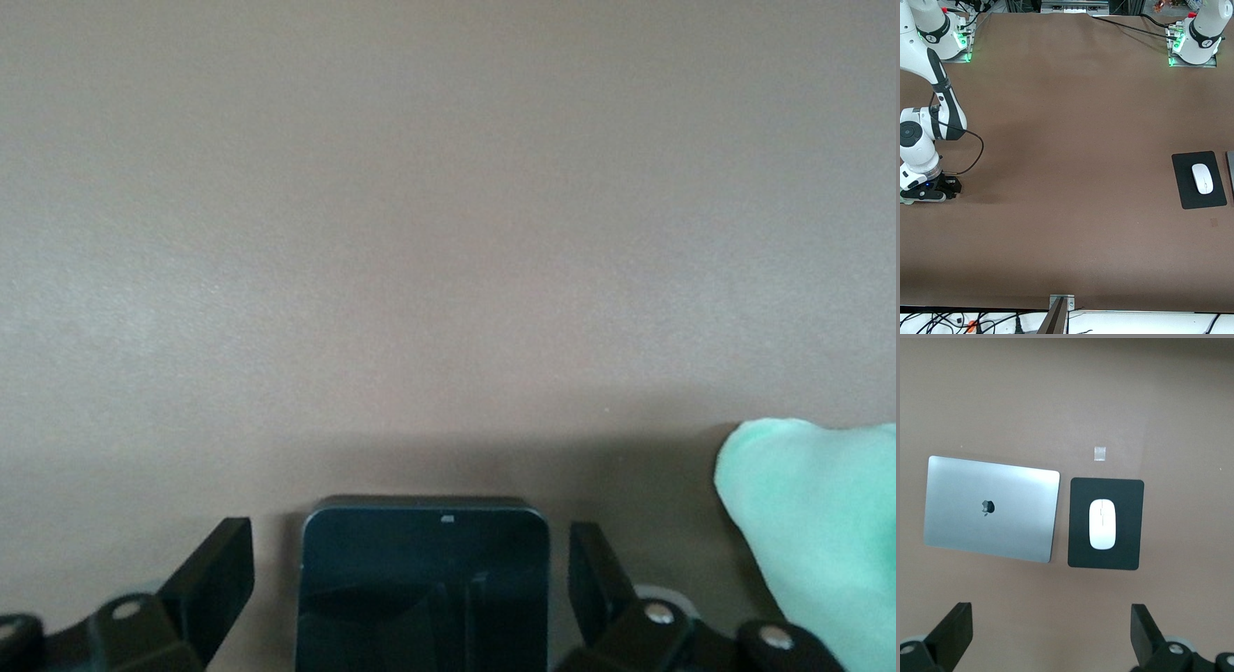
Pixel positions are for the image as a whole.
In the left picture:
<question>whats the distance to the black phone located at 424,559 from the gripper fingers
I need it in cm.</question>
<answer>0.7 cm</answer>
